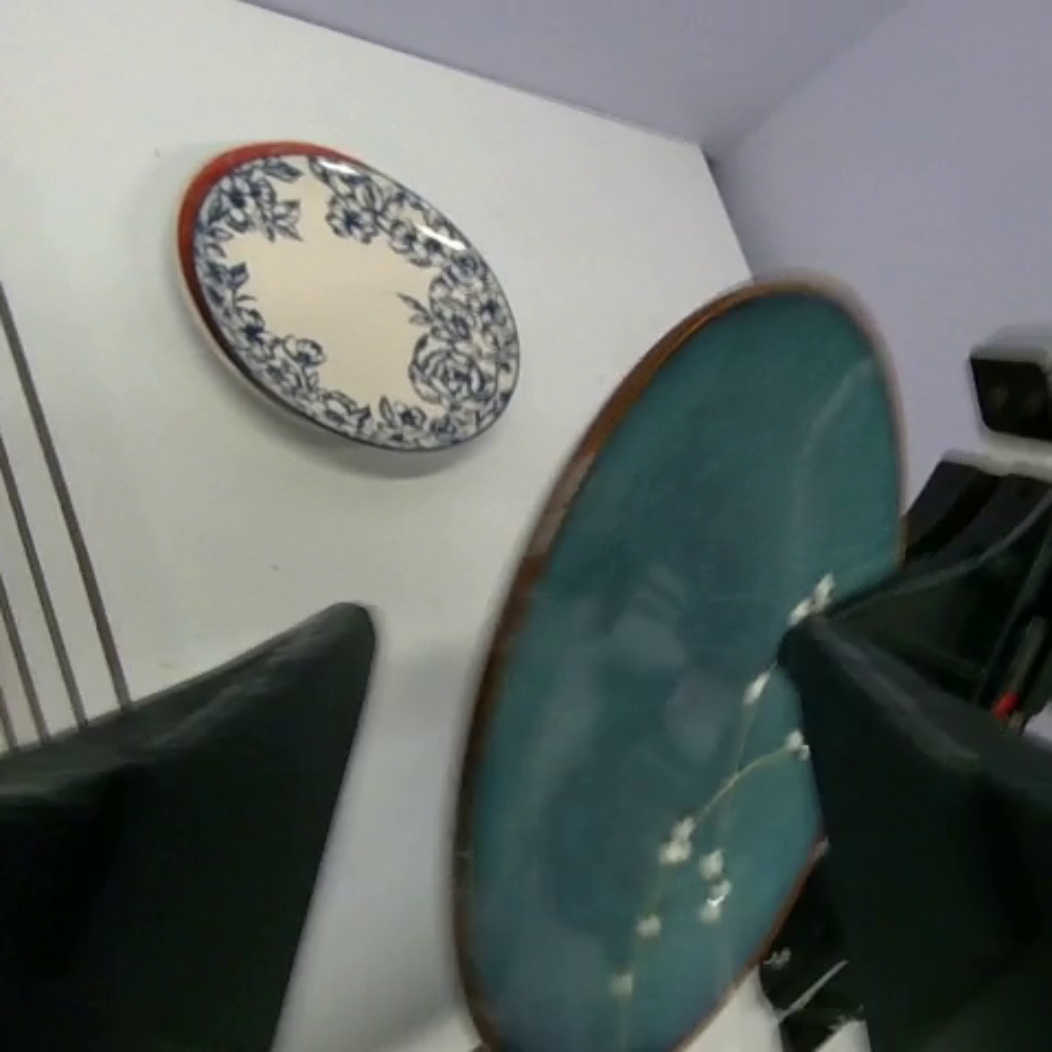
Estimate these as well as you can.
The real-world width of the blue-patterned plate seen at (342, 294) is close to 9in.
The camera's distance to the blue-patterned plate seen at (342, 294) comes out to 22in.
